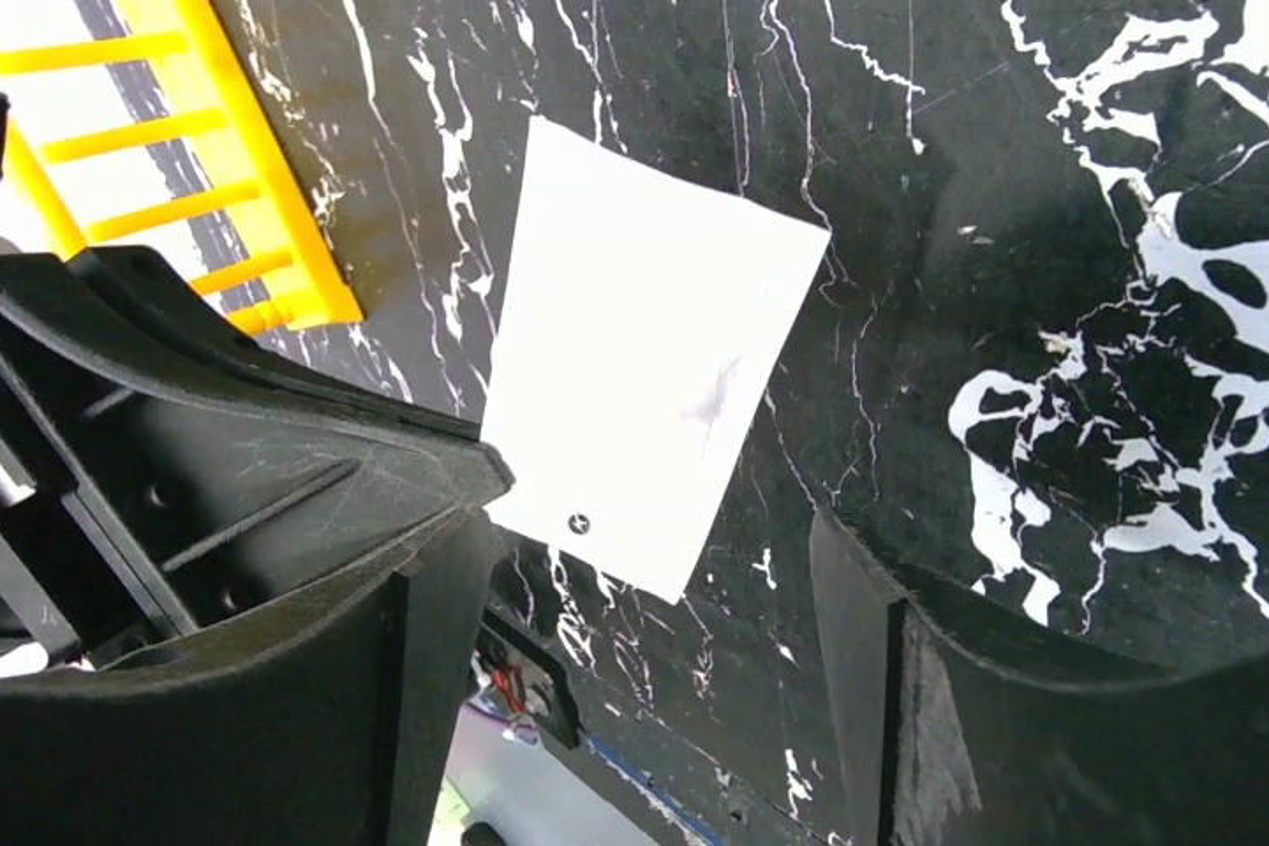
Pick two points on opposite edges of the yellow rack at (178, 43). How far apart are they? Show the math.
Physical span: about 9.9 cm
Edges: (40, 216), (258, 107)
Span in pixels = sqrt((258 - 40)^2 + (216 - 107)^2) = 244 px
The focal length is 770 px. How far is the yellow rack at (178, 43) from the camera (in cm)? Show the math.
Distance from the camera = focal length * physical span / span in pixels = 770 * 9.9 / 244 = 31.2 cm
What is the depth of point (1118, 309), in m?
0.129
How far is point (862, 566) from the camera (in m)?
0.105
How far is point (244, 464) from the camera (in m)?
0.179
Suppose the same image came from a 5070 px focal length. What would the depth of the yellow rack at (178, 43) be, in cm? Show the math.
Distance from the camera = focal length * physical span / span in pixels = 5070 * 9.9 / 244 = 205.7 cm
